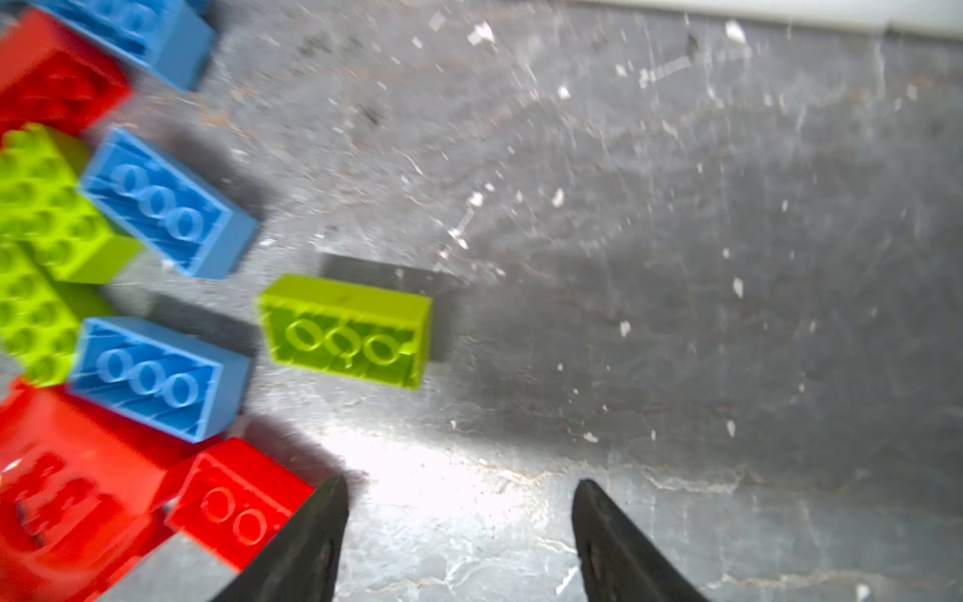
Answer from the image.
Operator: If the green brick near (342,329) were nudged slightly leftward in the image, would it get farther sideways from the blue brick near (145,191)?
Robot: no
Operator: If this picture were rotated 90 degrees clockwise, which of the red lego near (242,496) or the green brick near (342,329) would be further left?
Robot: the red lego
Operator: If the left side of the image is trimmed away right up to the gripper, is the blue brick near (145,191) removed?
Robot: yes
